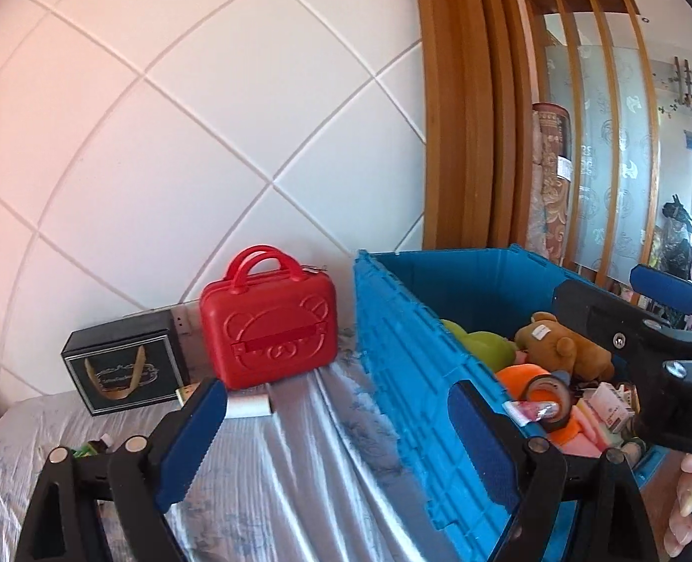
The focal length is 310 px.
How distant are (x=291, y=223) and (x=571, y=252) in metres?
1.337

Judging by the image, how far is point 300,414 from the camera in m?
0.562

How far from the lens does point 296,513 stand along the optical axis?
1.169ft

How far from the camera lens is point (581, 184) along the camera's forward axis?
1.067 metres

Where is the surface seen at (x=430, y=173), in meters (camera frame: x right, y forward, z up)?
(0.233, 0.788, 0.299)

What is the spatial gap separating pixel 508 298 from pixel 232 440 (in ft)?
2.202

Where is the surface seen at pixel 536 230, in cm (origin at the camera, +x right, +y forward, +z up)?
(73.6, 100.6, 20.3)

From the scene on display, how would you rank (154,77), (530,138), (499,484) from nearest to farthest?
(499,484)
(154,77)
(530,138)

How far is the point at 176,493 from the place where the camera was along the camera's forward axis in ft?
0.198

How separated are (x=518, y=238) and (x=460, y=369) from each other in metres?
0.919

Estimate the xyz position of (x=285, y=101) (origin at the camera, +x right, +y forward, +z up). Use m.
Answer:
(-0.137, 0.619, 0.422)

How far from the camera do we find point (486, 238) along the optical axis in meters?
0.880

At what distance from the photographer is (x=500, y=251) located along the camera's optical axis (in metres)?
0.655

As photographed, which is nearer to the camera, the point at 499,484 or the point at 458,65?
the point at 499,484

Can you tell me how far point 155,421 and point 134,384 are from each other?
0.297ft

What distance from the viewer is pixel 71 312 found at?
0.497m

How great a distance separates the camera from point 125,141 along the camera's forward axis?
1.544 ft

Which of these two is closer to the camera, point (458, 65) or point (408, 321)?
point (408, 321)

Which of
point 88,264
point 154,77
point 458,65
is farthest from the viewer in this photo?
point 458,65

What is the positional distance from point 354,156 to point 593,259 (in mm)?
1249

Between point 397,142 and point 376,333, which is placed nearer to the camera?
point 376,333

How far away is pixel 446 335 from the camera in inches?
11.31

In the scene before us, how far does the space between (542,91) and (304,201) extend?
136.0cm
